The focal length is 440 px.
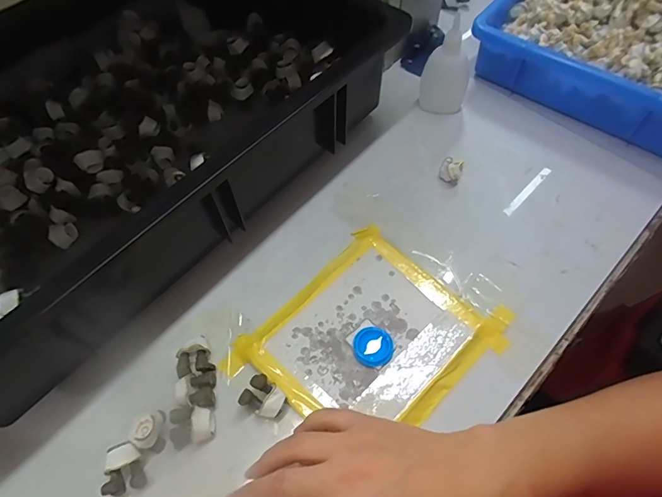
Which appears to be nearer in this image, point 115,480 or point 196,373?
point 115,480

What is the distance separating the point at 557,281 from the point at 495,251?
0.177 ft

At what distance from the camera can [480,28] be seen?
0.44 meters

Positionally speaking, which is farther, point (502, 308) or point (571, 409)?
point (502, 308)

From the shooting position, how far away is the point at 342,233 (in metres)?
0.39

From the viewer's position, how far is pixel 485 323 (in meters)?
0.34

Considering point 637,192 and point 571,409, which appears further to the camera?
point 637,192

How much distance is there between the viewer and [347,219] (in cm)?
39.8

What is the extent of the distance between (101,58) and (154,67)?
51 mm

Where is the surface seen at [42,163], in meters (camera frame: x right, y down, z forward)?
(-0.257, -0.076, 0.390)

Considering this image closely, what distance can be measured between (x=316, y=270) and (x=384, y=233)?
7.0cm

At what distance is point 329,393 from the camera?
12.39 inches

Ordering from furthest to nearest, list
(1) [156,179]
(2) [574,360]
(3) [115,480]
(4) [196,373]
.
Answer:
(2) [574,360]
(1) [156,179]
(4) [196,373]
(3) [115,480]

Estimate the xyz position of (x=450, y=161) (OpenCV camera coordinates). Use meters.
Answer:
(0.112, -0.081, 0.410)

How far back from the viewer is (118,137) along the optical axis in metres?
0.41

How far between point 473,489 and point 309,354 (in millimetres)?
140

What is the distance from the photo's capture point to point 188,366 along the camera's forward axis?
1.041 ft

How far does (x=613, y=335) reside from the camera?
0.66m

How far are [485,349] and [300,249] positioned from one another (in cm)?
17.0

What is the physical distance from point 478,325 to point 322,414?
0.14 metres

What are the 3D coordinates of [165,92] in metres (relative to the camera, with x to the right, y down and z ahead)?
(-0.170, -0.160, 0.450)

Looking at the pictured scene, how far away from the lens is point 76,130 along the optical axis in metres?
0.42

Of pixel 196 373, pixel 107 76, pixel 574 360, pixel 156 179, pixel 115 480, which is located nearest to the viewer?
pixel 115 480
